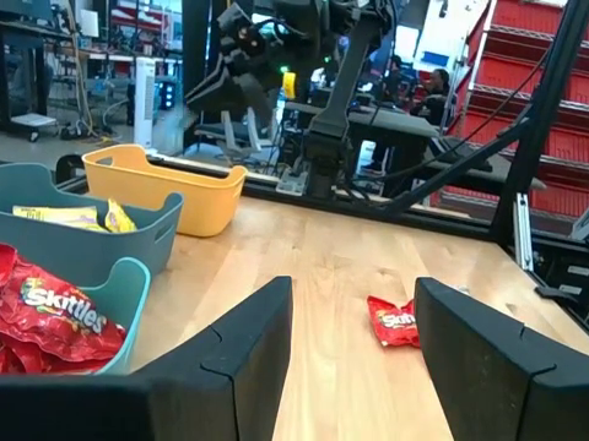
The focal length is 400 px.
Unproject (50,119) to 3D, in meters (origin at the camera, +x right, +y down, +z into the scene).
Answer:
(-2.261, -0.944, 3.873)

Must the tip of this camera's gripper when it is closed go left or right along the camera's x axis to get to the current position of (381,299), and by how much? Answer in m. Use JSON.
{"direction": "right", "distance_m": 0.079}

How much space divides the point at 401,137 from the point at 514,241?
587 millimetres

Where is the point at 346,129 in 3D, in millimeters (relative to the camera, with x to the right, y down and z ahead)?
(95, -164, 711)

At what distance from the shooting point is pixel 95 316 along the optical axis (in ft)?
0.967

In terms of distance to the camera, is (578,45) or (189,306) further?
(578,45)

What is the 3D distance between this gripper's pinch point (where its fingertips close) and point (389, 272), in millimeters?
464

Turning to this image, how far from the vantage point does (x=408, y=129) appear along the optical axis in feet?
3.981

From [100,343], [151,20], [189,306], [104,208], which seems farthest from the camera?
[151,20]

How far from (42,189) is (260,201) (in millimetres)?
354

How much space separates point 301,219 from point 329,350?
1.138 feet

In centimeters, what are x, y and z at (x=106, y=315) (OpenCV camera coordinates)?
(-14.3, 7.3, 31.3)

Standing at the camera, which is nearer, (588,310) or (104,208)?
(104,208)

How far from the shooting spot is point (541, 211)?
9.538ft

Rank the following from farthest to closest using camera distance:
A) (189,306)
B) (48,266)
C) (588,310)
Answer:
1. (588,310)
2. (189,306)
3. (48,266)

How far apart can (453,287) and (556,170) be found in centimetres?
281.0

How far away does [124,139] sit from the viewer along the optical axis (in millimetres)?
3859

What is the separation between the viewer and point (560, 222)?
2.834 meters

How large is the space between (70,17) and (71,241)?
421.7cm

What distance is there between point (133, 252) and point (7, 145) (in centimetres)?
390.6

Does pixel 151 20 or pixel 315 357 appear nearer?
pixel 315 357

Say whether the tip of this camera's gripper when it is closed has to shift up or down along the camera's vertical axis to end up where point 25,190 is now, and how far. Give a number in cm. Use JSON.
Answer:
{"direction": "up", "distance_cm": 5.4}

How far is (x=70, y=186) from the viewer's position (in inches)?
23.66

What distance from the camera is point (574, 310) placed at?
0.545m

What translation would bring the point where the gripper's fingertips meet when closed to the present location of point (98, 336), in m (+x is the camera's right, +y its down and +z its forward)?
(-0.156, 0.062, 0.181)

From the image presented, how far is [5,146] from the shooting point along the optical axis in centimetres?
345.5

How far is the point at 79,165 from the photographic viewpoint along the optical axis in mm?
682
